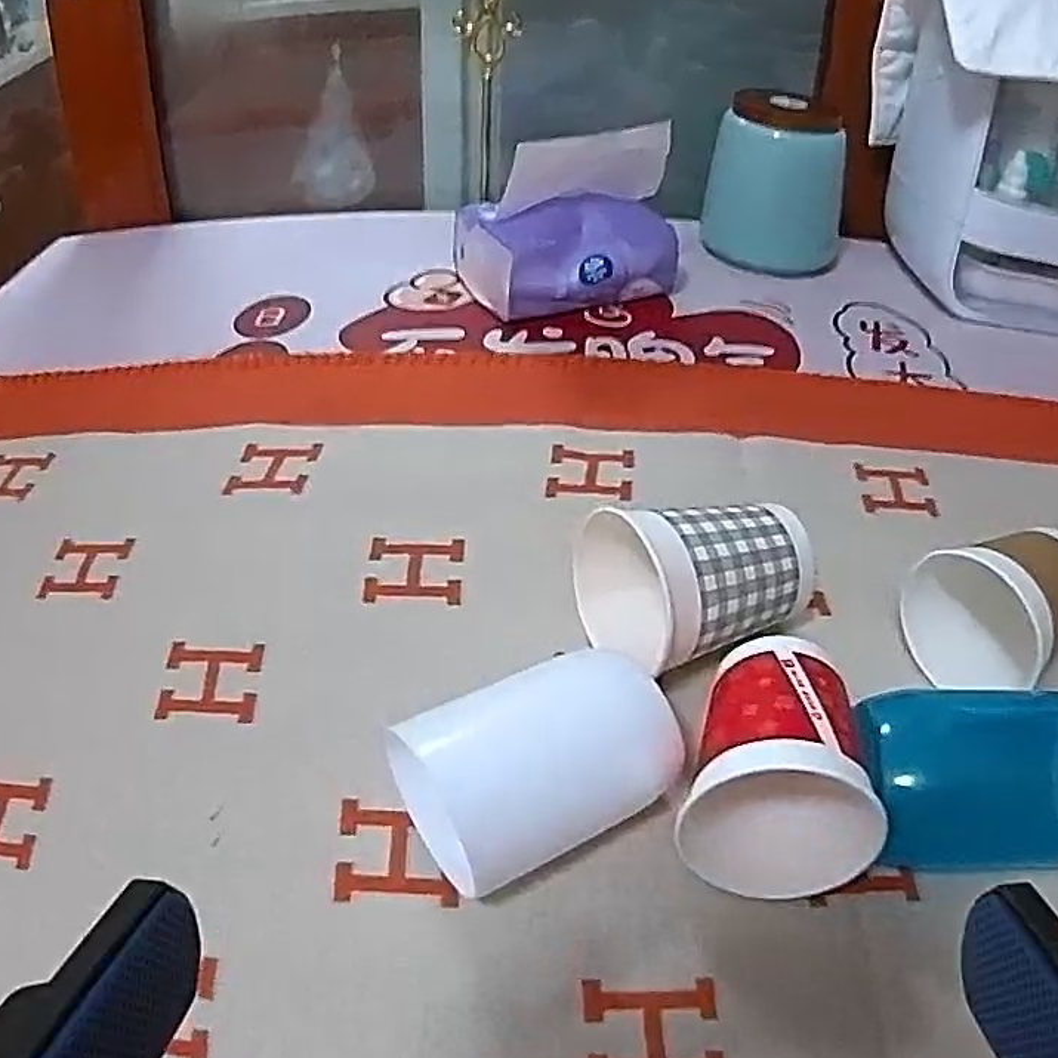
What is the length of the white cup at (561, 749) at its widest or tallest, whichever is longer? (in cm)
~10.0 cm
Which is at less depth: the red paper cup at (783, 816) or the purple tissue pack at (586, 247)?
the red paper cup
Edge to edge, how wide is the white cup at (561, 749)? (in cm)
~6.2 cm
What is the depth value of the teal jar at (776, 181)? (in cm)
~61.1 cm
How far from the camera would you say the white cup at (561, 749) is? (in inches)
~11.8 in
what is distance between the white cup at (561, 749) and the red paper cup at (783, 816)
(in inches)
~3.1 in
